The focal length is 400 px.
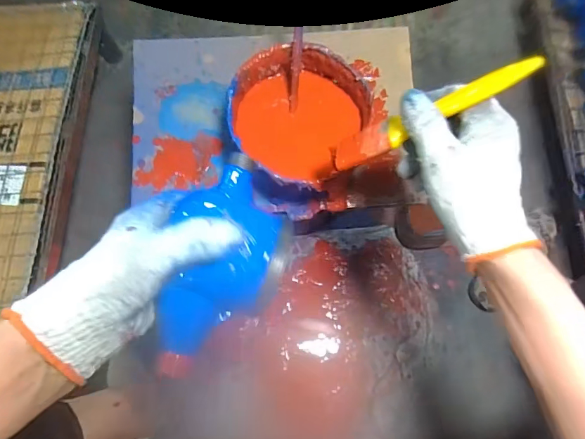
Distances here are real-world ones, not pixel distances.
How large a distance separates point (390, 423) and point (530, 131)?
64.4 cm

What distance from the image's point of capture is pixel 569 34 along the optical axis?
71.6cm

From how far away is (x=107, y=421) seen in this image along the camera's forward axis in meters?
0.484

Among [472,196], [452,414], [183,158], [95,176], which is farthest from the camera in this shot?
[95,176]

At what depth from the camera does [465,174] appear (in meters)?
0.284

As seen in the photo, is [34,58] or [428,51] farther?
[428,51]

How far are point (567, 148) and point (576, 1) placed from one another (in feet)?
0.864

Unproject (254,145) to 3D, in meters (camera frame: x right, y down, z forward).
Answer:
(-0.047, -0.091, 0.491)

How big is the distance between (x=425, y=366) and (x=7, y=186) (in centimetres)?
73.5

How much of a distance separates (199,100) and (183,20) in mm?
484

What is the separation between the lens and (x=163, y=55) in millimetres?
536

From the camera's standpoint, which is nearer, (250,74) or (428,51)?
(250,74)

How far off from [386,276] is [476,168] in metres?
0.440

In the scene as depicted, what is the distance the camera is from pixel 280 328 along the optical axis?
679mm

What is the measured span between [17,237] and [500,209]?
2.179 ft

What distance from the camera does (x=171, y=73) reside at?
0.538m

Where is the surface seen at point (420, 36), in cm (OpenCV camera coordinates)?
(28.4, -40.6, 88.3)

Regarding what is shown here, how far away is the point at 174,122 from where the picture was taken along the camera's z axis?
1.735 feet

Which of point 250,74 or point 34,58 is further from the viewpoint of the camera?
point 34,58

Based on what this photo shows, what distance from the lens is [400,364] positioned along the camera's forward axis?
635 millimetres

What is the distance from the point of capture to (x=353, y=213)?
75.5 cm

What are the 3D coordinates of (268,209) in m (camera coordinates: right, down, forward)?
(-0.030, -0.013, 0.513)

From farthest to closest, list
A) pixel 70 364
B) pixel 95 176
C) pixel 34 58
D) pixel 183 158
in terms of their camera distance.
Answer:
pixel 95 176
pixel 34 58
pixel 183 158
pixel 70 364
